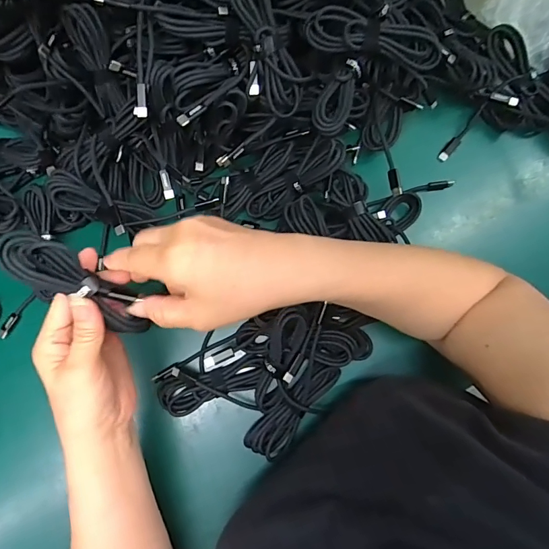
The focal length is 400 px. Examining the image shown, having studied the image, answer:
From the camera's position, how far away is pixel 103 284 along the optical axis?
0.285 metres

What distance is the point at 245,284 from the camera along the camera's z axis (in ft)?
0.812

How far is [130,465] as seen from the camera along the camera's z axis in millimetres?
312

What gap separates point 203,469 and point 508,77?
0.494 meters

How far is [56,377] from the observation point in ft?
0.871

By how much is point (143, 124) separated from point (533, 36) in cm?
39.8

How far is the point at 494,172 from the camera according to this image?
0.446m

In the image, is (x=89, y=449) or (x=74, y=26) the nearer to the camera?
(x=89, y=449)

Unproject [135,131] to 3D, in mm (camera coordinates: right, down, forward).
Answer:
(-130, -134, 357)

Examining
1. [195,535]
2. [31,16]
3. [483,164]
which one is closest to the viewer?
[31,16]

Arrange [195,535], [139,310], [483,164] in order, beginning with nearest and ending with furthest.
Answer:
[139,310] < [195,535] < [483,164]

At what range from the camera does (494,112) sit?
422 mm

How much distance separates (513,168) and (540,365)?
27.1 cm

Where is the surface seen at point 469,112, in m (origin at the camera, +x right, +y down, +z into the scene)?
(0.201, -0.170, 0.421)

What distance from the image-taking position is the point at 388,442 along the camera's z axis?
277 mm

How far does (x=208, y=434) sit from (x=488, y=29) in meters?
0.485

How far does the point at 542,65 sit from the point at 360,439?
0.428 metres

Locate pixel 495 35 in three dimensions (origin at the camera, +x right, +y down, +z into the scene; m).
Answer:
(0.218, -0.238, 0.398)

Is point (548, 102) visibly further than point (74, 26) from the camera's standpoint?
Yes

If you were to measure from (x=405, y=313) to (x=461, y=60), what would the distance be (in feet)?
0.854

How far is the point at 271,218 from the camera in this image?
0.407 metres

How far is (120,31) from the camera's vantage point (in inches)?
13.46

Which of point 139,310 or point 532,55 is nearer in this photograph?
point 139,310
